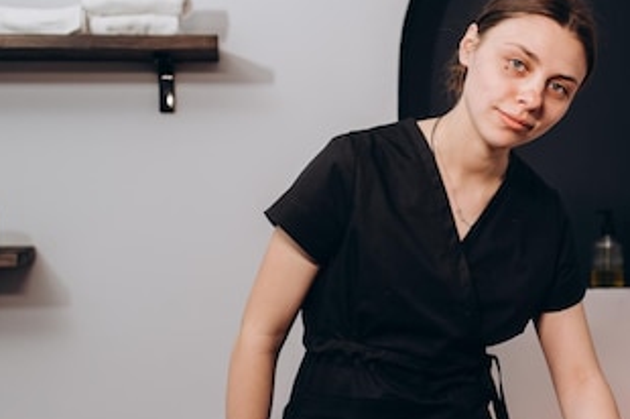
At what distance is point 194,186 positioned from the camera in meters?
2.49

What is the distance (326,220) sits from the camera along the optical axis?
1.66 metres

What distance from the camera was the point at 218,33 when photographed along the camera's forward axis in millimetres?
2497

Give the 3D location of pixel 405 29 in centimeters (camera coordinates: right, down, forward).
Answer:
(22, -43, 252)

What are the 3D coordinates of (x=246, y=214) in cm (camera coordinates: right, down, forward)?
(-16, 1, 250)

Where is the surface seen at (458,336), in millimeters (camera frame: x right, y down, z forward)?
(231, 205, 1686)

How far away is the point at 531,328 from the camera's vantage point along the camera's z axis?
8.31ft

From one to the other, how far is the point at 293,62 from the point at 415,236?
92 cm

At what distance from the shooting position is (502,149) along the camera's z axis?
1676 mm

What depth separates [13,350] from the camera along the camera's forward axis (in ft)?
8.15

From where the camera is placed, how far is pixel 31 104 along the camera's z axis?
8.14 feet

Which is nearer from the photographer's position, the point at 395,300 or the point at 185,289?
the point at 395,300

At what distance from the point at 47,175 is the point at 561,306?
1283 mm

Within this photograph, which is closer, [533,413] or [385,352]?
[385,352]

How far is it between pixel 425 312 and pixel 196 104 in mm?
1021

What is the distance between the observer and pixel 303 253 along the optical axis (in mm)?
1665

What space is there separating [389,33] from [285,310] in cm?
104

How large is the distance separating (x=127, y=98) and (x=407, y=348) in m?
1.10

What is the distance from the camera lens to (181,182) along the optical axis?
2.49 meters

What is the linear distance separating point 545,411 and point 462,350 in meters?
0.88
